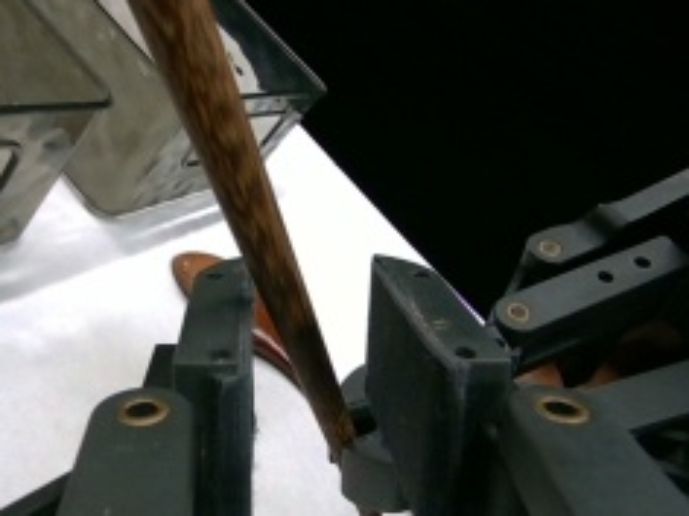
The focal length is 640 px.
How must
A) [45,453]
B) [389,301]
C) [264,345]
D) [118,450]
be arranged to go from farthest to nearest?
[264,345] > [45,453] > [389,301] > [118,450]

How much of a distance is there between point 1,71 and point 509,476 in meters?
0.235

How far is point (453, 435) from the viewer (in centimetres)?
7.4

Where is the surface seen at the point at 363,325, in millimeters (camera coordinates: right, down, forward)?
(11, 41, 390)

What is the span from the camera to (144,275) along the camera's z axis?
11.12 inches

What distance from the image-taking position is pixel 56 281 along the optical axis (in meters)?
0.243

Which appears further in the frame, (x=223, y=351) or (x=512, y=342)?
(x=512, y=342)

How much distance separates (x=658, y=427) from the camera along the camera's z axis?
0.125 meters

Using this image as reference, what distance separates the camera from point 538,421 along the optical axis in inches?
2.63

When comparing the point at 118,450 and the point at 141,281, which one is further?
the point at 141,281

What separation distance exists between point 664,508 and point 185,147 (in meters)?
0.261

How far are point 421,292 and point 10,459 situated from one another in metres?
0.159

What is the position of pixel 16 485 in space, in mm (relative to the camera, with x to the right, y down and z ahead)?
(-100, 70, 181)

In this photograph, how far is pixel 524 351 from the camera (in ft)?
0.478

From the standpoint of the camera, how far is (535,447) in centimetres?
6.3

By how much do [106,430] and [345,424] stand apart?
6.2 centimetres

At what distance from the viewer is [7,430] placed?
0.190 m

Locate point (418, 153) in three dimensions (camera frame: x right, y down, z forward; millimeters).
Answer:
(129, -188, 1165)

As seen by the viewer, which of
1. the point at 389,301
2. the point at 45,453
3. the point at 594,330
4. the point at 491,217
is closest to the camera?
the point at 389,301

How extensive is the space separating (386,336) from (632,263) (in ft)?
0.280

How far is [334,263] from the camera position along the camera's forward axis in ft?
1.366

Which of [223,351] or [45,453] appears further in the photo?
[45,453]

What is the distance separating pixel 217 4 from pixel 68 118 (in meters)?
0.232
